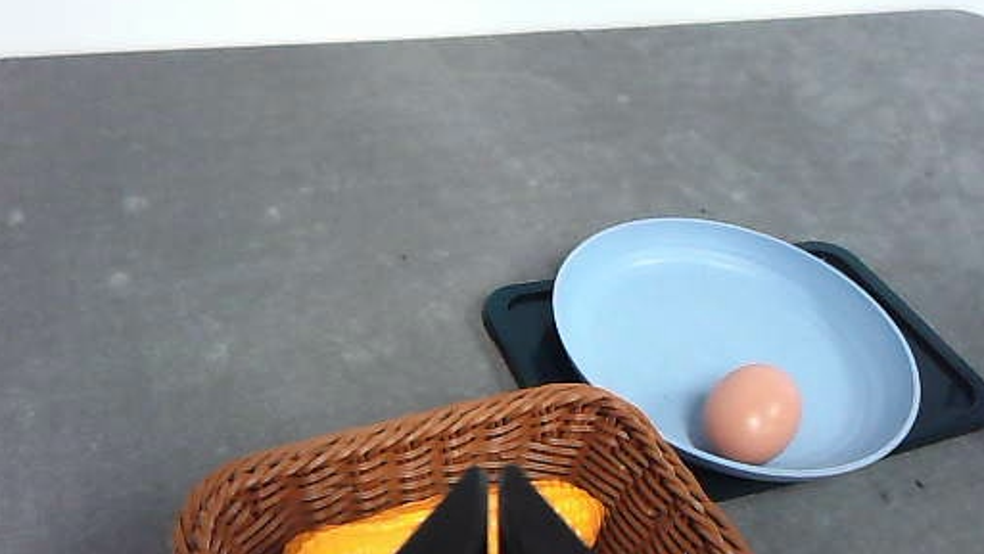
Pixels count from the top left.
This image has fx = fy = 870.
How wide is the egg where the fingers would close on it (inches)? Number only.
1.9
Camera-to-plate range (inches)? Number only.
21.2
